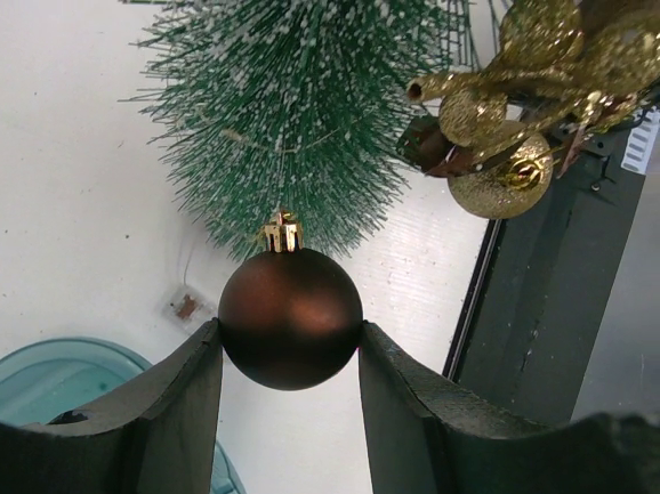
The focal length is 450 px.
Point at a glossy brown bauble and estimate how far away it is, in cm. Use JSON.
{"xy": [290, 310], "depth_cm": 13.0}
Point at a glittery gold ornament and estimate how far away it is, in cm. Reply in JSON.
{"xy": [504, 191], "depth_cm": 15.9}
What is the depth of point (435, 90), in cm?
12.4
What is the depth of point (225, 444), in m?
0.416
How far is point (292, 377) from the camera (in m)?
0.136
